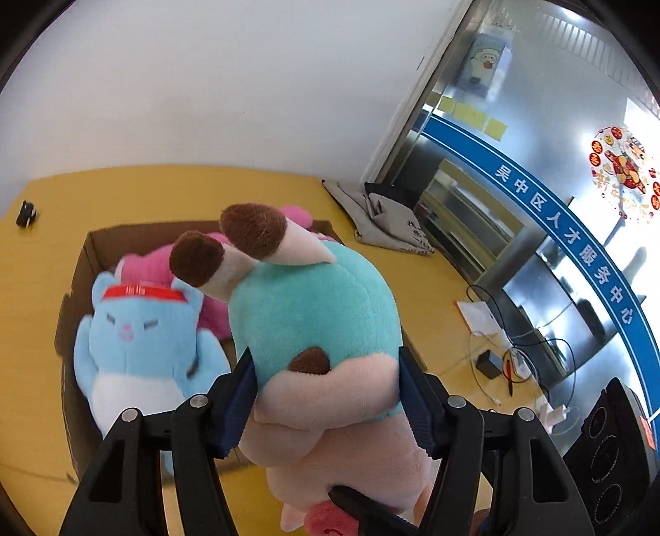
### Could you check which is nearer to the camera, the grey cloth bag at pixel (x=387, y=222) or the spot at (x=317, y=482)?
The spot at (x=317, y=482).

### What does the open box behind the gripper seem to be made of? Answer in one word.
Cardboard

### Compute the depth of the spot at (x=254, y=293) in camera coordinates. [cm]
Approx. 10.8cm.

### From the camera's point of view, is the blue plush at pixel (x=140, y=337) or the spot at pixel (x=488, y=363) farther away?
The spot at pixel (x=488, y=363).

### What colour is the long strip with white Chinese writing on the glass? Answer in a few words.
Blue

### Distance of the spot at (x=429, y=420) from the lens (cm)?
Approx. 6.8cm.

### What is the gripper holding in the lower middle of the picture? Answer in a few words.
A plush toy

